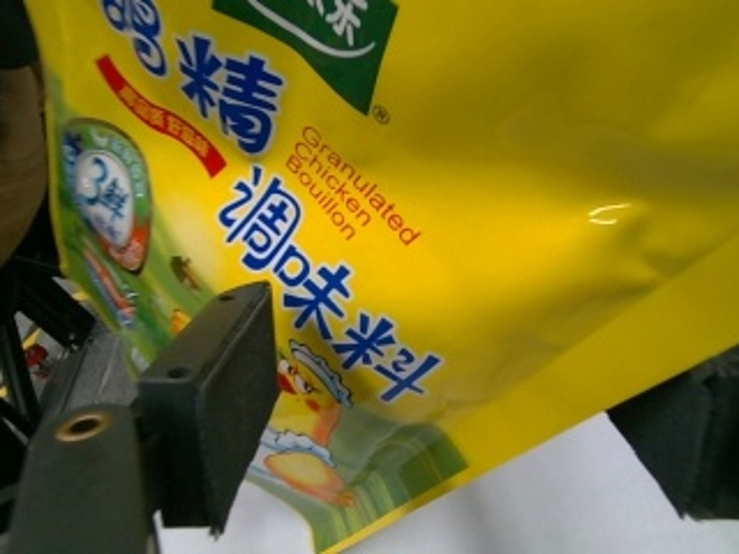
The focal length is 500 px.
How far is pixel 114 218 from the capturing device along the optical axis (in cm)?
14.7

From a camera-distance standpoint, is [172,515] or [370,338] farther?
[370,338]

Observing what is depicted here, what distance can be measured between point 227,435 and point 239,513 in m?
0.137

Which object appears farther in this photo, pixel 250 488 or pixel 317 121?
pixel 250 488

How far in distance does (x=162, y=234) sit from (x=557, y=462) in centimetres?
14.5

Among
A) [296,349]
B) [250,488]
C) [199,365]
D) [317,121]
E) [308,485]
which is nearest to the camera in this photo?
[199,365]

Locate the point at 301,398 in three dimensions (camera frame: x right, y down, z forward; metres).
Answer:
(-0.018, 0.032, 0.132)

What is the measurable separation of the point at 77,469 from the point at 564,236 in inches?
2.94

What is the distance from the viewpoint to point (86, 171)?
14.6cm

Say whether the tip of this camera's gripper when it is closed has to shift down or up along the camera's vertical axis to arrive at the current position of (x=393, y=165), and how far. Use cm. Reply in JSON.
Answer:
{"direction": "up", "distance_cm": 2.8}

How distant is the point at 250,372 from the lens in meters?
0.085

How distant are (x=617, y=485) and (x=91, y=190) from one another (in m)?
0.186

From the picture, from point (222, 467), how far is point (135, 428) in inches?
0.58

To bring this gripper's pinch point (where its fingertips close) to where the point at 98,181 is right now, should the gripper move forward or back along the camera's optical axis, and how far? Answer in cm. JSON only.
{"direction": "forward", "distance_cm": 3.3}

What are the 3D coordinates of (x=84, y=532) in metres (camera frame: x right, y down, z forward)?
(-0.028, 0.025, 0.050)

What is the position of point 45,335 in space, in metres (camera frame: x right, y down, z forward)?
(-0.875, 0.160, 1.390)

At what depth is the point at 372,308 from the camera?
10.7 cm

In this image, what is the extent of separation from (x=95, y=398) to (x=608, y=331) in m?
1.368

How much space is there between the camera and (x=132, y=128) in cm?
13.0

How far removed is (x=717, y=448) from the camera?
2.69 inches

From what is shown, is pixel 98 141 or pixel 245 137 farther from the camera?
pixel 98 141

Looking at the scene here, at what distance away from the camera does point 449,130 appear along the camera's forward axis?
8.6 centimetres

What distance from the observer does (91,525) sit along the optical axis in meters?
0.050

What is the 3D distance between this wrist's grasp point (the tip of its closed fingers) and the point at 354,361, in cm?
2.2

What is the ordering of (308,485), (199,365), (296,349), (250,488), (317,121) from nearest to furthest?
(199,365) < (317,121) < (296,349) < (308,485) < (250,488)

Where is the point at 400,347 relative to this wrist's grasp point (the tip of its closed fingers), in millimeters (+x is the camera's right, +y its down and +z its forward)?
(-7, 8, -5)

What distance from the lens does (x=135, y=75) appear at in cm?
12.0
